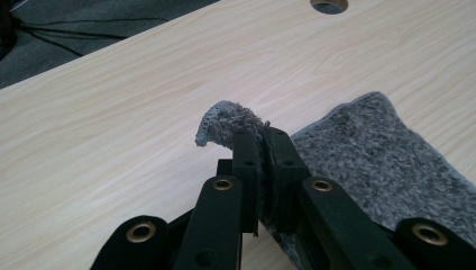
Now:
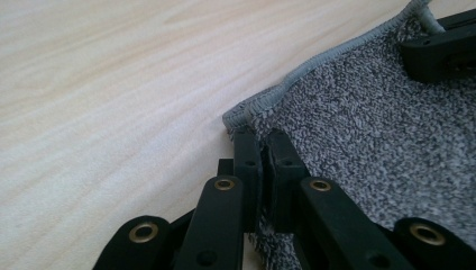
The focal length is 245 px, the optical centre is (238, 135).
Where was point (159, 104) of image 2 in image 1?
hidden
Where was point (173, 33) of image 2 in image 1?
[265, 108]
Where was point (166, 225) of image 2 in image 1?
on the gripper
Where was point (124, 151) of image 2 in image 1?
hidden
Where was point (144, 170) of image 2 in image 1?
hidden
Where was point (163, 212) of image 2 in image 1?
hidden
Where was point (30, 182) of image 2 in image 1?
hidden
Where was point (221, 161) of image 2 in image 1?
on the gripper
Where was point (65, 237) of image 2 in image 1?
hidden
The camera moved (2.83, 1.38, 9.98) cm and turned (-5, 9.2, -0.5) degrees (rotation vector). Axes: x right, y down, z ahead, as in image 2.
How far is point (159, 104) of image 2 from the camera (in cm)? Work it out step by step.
In image 1: hidden, so can't triangulate
Depth by eye ~ 13.0 cm
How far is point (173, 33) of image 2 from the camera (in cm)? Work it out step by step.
In image 1: (265, 108)
Lens distortion: small
Corrected for the turn = (265, 108) rotated by (5, -9.2, 0.5) degrees = (226, 86)
Shift in x = 226 - 173 = 53 px
Pixels from centre = 226 - 238 = -12 px
Depth = (focal length * move right - pixels from centre * move ahead) / shift = (245 * 2.83 - (-12) * 9.98) / 53 = (693.35 - (-119.76)) / 53 = 813.11 / 53 = 15.3 cm
